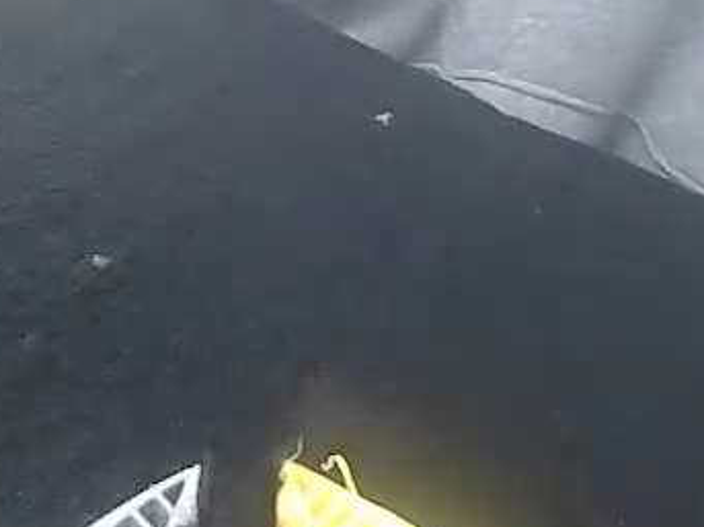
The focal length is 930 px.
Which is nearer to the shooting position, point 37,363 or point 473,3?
point 37,363

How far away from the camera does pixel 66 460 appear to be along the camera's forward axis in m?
0.229

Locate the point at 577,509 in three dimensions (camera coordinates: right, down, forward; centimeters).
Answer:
(6.6, 7.2, 27.2)

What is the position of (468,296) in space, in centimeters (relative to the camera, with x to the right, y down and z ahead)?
(4.1, 1.2, 32.6)

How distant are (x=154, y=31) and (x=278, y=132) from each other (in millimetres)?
71

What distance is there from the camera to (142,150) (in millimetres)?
324

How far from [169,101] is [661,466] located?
215 mm

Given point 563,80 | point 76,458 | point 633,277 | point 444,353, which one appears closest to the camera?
point 76,458

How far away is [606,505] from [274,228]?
0.454 feet

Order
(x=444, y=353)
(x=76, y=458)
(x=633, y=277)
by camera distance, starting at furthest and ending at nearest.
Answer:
(x=633, y=277) → (x=444, y=353) → (x=76, y=458)

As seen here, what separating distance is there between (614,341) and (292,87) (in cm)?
16.2

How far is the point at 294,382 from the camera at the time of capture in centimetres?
27.1

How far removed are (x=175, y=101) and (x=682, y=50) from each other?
1.114ft

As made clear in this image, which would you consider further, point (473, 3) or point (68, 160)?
point (473, 3)

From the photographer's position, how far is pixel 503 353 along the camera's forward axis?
1.016ft

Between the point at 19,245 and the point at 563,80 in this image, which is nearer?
the point at 19,245

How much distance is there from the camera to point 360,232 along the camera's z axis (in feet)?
1.088

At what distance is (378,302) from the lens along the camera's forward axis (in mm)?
309

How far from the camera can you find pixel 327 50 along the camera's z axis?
16.31 inches

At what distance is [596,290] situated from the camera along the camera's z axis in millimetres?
352

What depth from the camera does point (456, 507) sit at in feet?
0.843

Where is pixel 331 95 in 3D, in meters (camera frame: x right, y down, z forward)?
(-0.009, -0.069, 0.389)

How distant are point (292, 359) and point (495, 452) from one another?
6.7 centimetres
